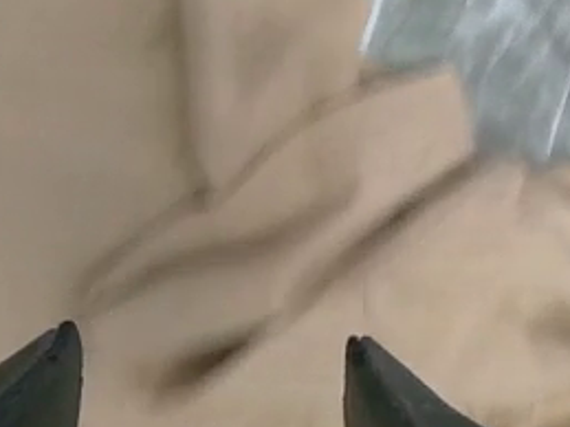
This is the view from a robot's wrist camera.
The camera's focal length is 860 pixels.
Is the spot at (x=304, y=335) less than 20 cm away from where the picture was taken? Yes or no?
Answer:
No
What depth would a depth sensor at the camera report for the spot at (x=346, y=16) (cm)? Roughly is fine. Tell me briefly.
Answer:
I'd estimate 31 cm.
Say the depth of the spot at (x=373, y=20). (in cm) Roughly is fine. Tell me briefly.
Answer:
Roughly 32 cm.
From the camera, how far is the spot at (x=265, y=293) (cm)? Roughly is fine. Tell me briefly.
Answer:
I'd estimate 33 cm.
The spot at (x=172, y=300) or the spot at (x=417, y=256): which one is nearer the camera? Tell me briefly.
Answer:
The spot at (x=172, y=300), I think.
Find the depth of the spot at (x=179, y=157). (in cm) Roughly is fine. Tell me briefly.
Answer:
Close to 30 cm.
